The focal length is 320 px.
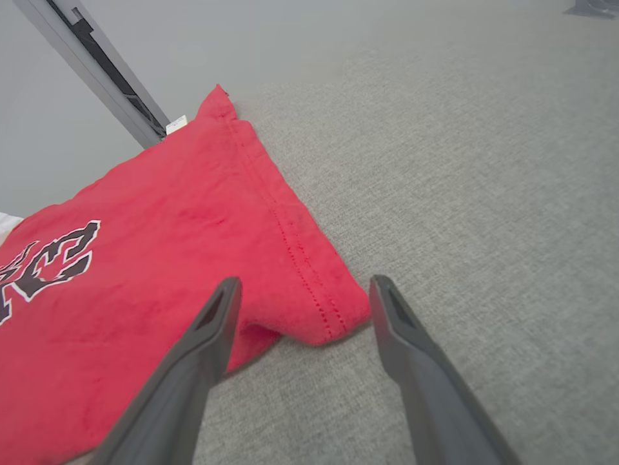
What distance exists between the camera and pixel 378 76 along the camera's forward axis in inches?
9.27

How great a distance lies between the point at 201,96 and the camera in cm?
59.8

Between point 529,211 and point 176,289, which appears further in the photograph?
point 176,289

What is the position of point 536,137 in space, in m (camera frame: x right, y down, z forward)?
(0.099, -0.041, 0.143)

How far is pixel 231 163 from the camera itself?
20.3cm

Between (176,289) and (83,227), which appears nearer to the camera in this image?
(176,289)

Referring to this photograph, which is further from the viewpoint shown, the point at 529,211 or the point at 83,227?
the point at 83,227

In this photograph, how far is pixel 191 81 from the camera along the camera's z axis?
580mm

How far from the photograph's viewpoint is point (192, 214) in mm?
181

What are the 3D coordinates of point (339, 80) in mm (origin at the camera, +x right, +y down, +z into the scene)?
(23, -117, 257)

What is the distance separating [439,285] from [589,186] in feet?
0.220

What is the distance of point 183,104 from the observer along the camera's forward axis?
1.959 ft

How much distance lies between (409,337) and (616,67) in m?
0.182

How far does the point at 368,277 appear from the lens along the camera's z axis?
0.123m

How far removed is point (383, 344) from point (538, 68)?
182 mm

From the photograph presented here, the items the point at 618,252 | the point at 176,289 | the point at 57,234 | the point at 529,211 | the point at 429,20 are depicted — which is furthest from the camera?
the point at 429,20

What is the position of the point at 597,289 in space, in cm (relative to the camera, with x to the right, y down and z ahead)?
(8.6, 1.7, 9.4)

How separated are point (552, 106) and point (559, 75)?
0.098 ft

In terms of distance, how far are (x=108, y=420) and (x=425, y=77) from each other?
0.246m

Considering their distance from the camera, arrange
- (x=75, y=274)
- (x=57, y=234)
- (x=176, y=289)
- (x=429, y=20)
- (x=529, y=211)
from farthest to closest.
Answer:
(x=429, y=20) > (x=57, y=234) > (x=75, y=274) > (x=176, y=289) > (x=529, y=211)

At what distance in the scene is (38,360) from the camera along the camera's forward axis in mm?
145

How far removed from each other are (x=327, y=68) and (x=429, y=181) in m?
0.187

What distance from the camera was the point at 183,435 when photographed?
2.35 inches
